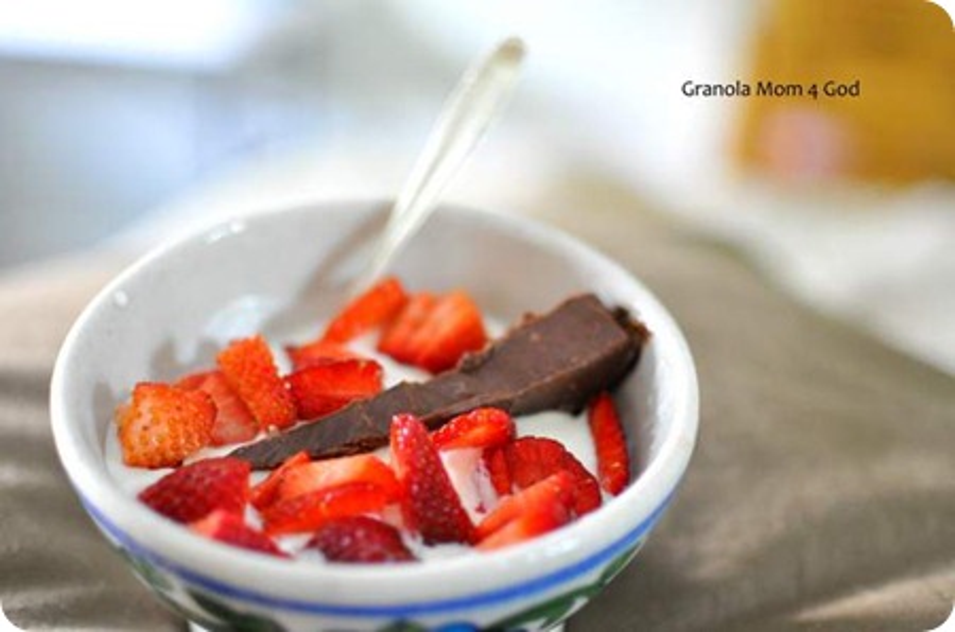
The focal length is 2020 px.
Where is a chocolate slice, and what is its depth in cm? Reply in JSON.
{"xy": [482, 380], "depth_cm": 44.6}
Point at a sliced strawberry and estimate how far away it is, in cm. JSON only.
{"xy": [323, 507], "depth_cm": 39.3}
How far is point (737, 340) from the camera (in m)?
0.55
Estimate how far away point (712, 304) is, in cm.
56.1
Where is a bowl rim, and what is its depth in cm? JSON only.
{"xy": [402, 575], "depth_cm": 36.7}
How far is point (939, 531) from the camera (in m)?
0.49
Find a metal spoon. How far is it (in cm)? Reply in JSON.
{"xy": [446, 151], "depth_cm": 48.6}
